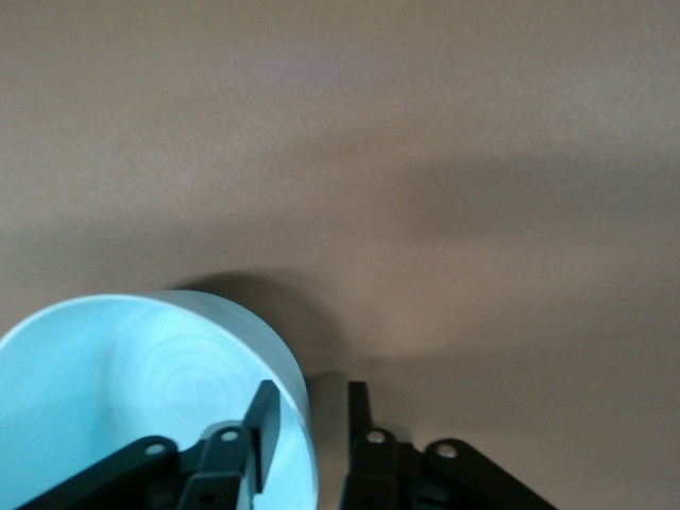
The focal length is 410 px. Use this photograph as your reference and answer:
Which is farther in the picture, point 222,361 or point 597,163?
point 222,361

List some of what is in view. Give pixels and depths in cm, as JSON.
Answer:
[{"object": "blue bowl", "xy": [129, 404], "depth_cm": 17.7}]

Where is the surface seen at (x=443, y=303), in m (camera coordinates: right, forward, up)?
(0.038, 0.157, -0.018)

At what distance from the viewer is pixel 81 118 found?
15.8cm

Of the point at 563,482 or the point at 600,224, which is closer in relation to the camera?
the point at 600,224

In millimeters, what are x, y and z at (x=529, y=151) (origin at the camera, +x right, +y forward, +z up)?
(65, 143, 37)

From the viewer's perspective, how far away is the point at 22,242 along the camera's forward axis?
6.73 inches

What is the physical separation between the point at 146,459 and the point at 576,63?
176mm

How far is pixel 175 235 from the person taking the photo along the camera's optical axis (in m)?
0.16

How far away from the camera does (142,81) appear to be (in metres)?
0.15

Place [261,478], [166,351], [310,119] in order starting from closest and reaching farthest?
[261,478] < [310,119] < [166,351]

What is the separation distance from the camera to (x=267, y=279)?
16.2 cm

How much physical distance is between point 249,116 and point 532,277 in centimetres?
12.1

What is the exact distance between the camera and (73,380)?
161 millimetres

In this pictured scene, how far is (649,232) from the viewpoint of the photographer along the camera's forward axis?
5.67 inches

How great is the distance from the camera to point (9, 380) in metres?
0.14

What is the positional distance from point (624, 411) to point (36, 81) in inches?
10.25

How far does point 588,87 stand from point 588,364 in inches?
3.96
